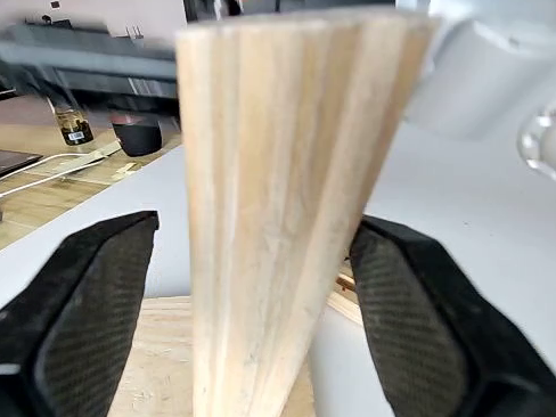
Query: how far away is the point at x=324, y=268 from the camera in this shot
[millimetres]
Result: Depth: 87 millimetres.
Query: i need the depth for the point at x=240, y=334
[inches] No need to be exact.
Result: I'd estimate 4 inches.
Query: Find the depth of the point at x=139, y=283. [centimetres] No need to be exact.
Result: Depth: 9 centimetres.
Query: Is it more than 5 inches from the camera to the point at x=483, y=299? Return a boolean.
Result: false
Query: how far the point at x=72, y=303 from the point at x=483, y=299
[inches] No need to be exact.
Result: Approximately 3 inches.
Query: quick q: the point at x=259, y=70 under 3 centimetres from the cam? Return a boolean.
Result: false
